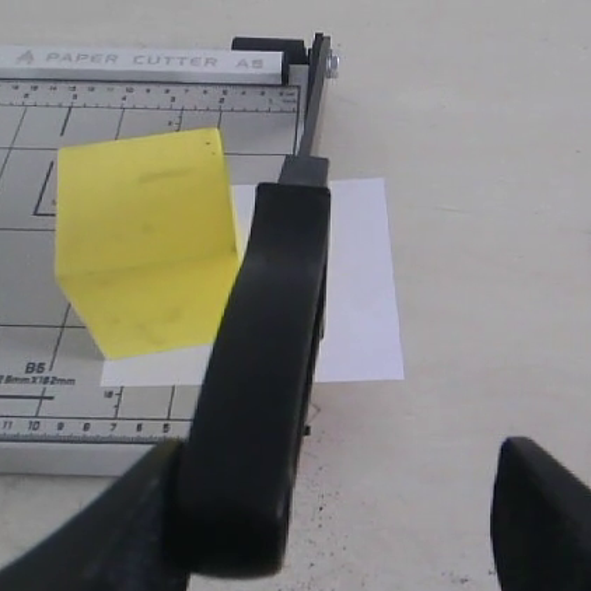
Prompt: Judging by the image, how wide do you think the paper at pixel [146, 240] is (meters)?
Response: Around 0.061 m.

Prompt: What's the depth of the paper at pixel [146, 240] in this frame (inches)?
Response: Around 9.4 in.

